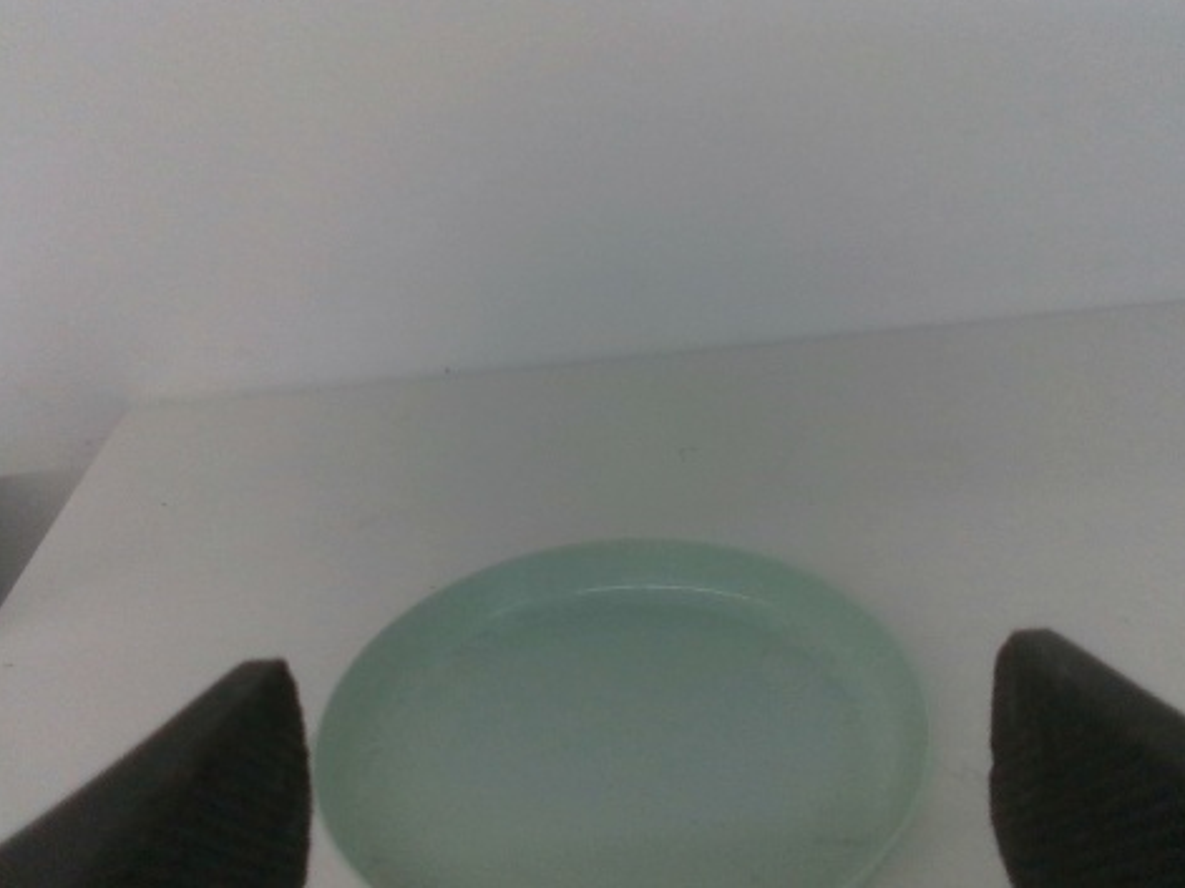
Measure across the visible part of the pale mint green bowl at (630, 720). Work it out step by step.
Real span ≈ 18.7 cm
Edge pixels: (325, 714), (924, 714)
Apparent span = 924 - 325 = 599 px
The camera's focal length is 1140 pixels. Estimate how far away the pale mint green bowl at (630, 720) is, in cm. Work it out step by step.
Depth = focal length × real span / apparent span = 1140 × 18.7 / 599 = 35.6 cm
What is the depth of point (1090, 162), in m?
0.633
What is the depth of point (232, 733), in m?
0.099
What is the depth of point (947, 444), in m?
0.543
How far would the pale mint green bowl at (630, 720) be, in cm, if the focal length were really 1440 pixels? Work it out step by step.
Depth = focal length × real span / apparent span = 1440 × 18.7 / 599 = 45.0 cm
